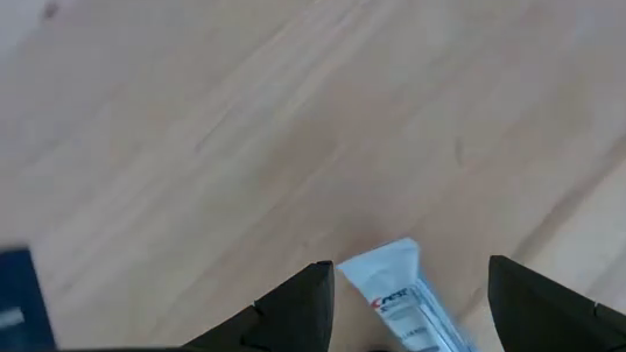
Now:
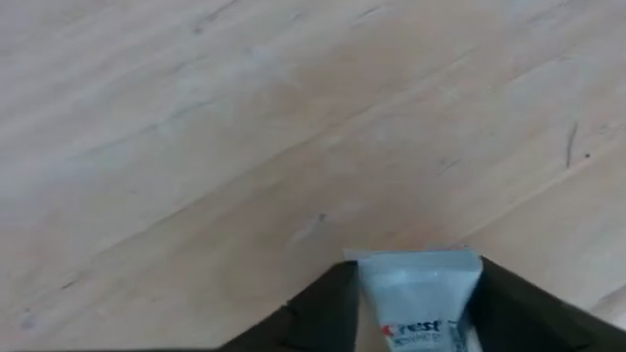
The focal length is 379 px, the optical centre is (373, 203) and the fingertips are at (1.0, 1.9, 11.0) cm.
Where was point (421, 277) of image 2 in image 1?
[384, 265]
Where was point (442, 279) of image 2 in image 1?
[397, 261]
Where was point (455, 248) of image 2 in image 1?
[399, 238]
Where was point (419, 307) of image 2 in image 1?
[389, 283]
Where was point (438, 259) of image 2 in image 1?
[390, 251]
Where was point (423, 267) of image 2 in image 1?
[383, 258]
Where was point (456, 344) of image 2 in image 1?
[419, 299]
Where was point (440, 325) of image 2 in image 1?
[406, 291]
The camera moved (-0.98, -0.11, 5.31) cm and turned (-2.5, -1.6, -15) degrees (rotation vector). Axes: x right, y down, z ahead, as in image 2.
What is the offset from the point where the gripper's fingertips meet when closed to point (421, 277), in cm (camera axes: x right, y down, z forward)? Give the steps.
In image 1: (384, 265)
Lens distortion: small
Without the rotation = (384, 265) rotated by (2.5, 1.6, 15) degrees = (380, 250)
Disparity in x = 380 - 421 = -41 px
Pixels from centre = 380 - 373 = 7 px
Depth = (focal length * move right - pixels from centre * move ahead) / disparity = (379 * (-0.98) - 7 * 5.31) / (-41) = (-371.42 - 37.17) / (-41) = -408.59 / (-41) = 10.0 cm
Right of the camera = (x - centre x) * depth / focal length = (421 - 373) * 10.0 / 379 = 1.3 cm
Down from the camera = (y - centre y) * depth / focal length = (277 - 203) * 10.0 / 379 = 2.0 cm
Offset = (right, down, depth) - fingertips = (1.3, 2.0, 10.0) - (1.0, 1.9, 11.0) = (0.3, 0.1, -1.0) cm
If I closed now, would that point be between the fingertips? yes
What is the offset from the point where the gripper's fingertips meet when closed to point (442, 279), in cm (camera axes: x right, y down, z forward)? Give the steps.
In image 1: (397, 261)
Lens distortion: small
Without the rotation = (397, 261) rotated by (2.5, 1.6, 15) degrees = (394, 250)
Disparity in x = 394 - 442 = -48 px
Pixels from centre = 394 - 373 = 21 px
Depth = (focal length * move right - pixels from centre * move ahead) / disparity = (379 * (-0.98) - 21 * 5.31) / (-48) = (-371.42 - 111.51) / (-48) = -482.93 / (-48) = 10.1 cm
Right of the camera = (x - centre x) * depth / focal length = (442 - 373) * 10.1 / 379 = 1.8 cm
Down from the camera = (y - centre y) * depth / focal length = (279 - 203) * 10.1 / 379 = 2.0 cm
Offset = (right, down, depth) - fingertips = (1.8, 2.0, 10.1) - (1.0, 1.9, 11.0) = (0.8, 0.1, -0.9) cm
If I closed now, would that point be between the fingertips? yes
